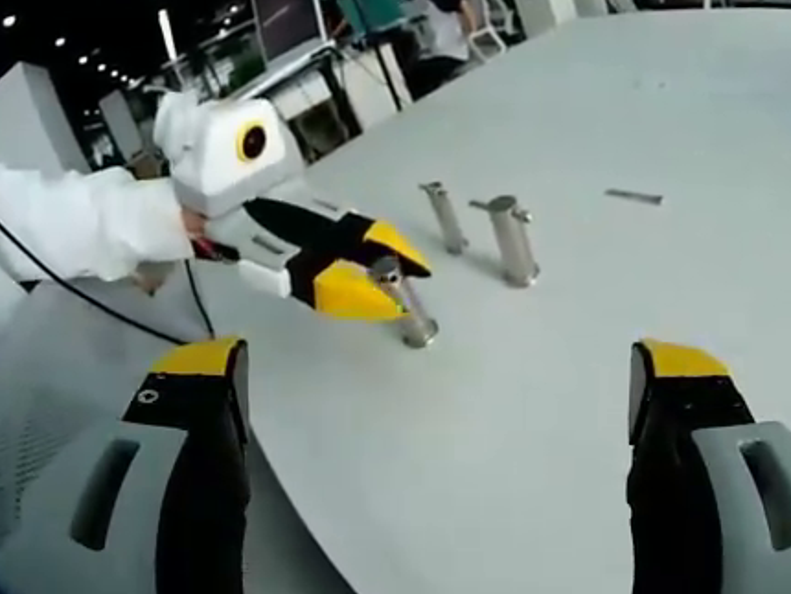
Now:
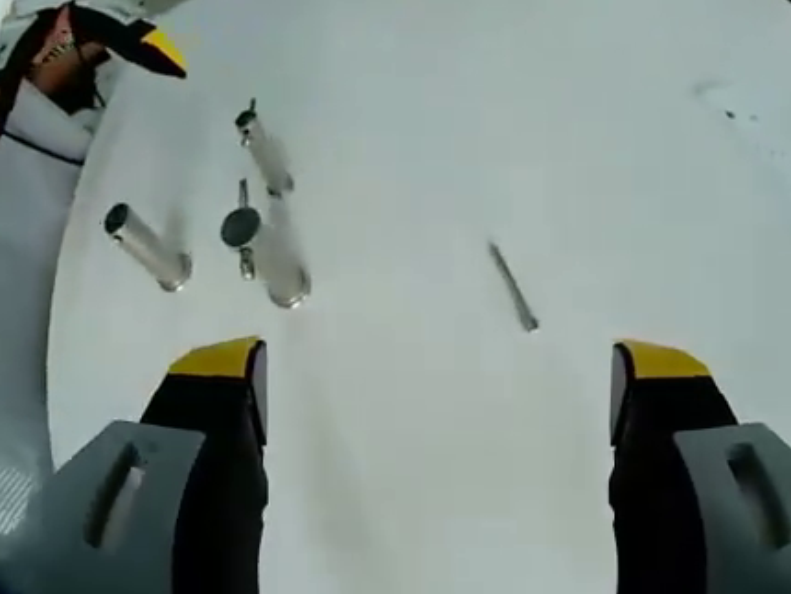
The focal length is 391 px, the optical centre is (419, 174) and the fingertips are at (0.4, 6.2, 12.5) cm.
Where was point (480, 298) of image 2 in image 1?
[621, 211]
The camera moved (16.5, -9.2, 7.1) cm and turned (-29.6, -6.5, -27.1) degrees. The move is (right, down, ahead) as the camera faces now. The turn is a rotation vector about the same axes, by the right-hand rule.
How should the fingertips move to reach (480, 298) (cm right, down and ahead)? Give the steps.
Same point in image 1: (621, 211)
Lens distortion: too large to triangulate
Estimated depth ≈ 18.9 cm
Right of the camera ≈ 3.0 cm
Down from the camera ≈ 6.3 cm
Offset = (right, down, depth) − fingertips = (3.0, 6.3, 18.9) − (0.4, 6.2, 12.5) = (2.6, 0.1, 6.4) cm
Would the fingertips close on that exact spot? no
